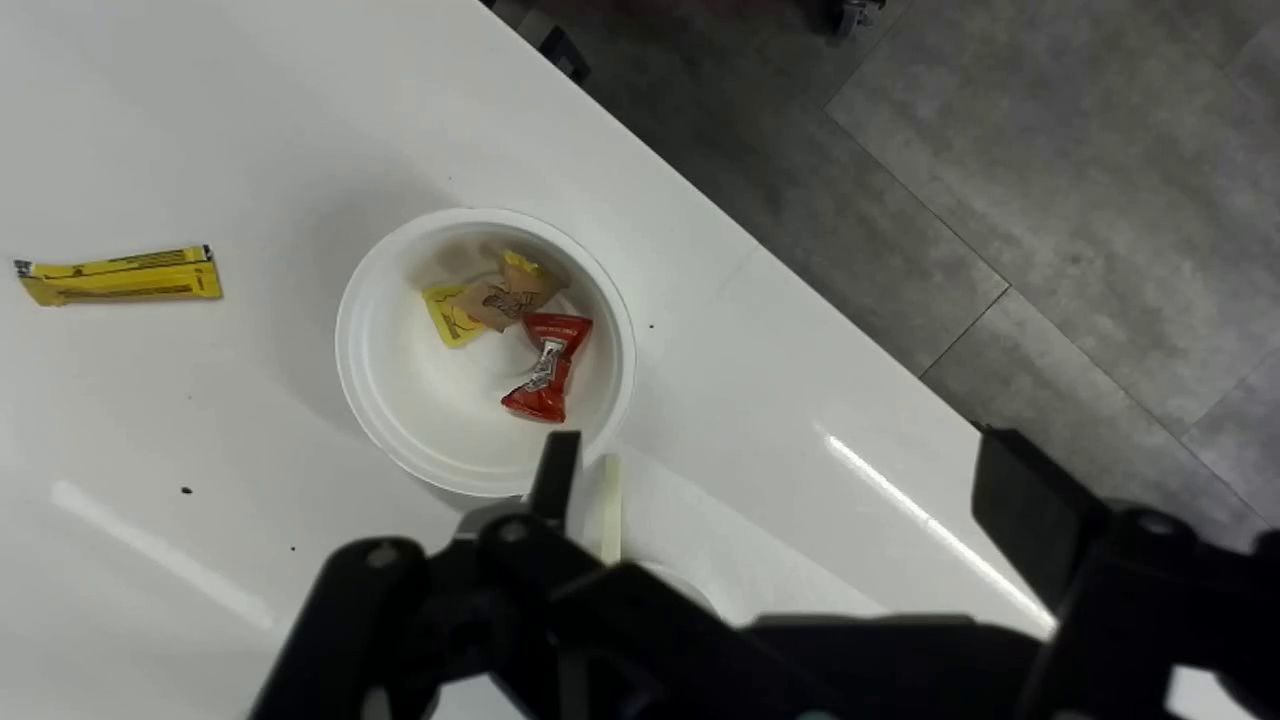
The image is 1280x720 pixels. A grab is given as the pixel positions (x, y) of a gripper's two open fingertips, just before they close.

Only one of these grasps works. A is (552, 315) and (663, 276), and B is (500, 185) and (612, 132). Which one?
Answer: A

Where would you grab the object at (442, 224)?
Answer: [[387, 217], [472, 357]]

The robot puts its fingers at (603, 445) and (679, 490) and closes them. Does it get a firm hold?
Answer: No

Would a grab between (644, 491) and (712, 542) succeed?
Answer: No

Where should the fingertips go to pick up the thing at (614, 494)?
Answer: [[587, 504], [638, 503]]

